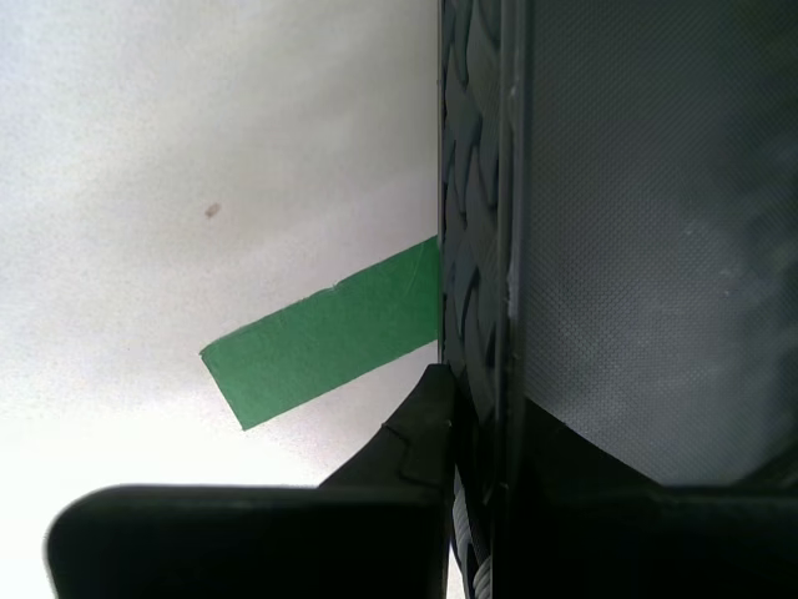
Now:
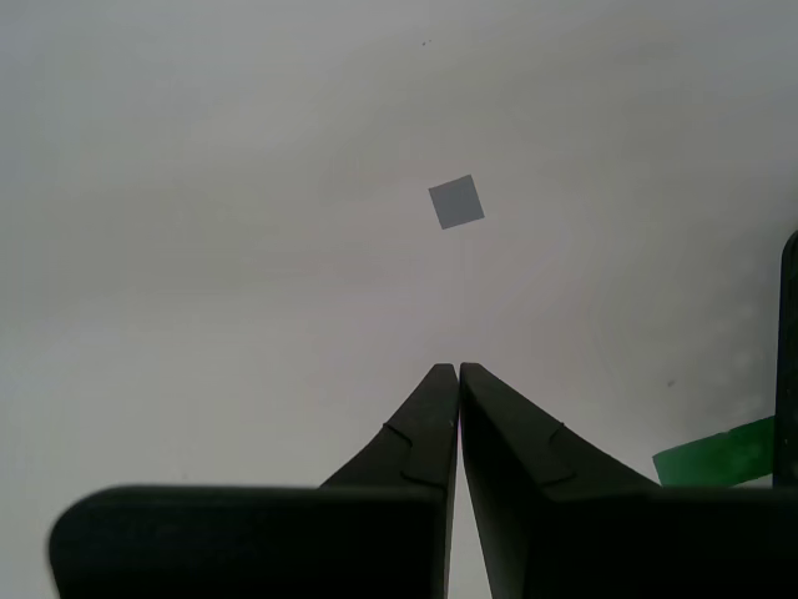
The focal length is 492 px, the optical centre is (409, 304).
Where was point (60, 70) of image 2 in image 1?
out of view
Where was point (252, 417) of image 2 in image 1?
out of view
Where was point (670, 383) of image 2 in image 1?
[201, 213]
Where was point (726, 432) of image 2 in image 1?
[326, 289]
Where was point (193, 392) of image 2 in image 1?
out of view
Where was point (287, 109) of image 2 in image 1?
out of view
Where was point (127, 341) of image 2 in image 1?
out of view
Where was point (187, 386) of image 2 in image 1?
out of view
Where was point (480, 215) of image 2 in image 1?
out of view
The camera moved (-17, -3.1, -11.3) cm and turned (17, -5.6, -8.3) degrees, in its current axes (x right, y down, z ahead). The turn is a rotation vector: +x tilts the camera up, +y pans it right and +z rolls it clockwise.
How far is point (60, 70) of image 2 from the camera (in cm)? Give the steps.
Same point in image 1: out of view, so can't triangulate
Depth ≈ 26.3 cm
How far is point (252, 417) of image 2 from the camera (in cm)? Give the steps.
Same point in image 1: out of view, so can't triangulate
Depth ≈ 24.3 cm
